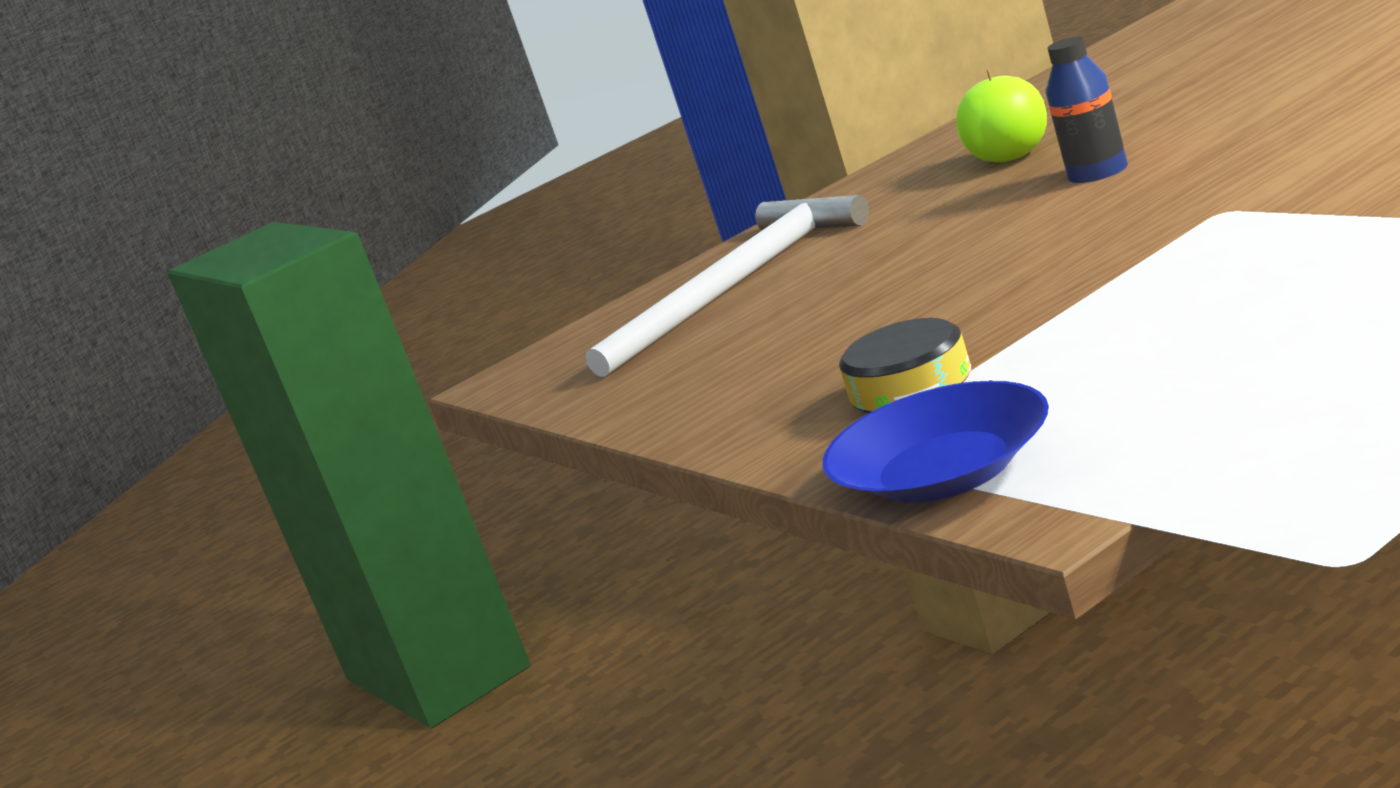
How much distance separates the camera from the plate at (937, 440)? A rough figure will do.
approximately 1.2 m

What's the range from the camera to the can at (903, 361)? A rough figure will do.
approximately 1.3 m

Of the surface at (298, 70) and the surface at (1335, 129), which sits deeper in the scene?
the surface at (298, 70)

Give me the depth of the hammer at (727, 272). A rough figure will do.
approximately 1.6 m

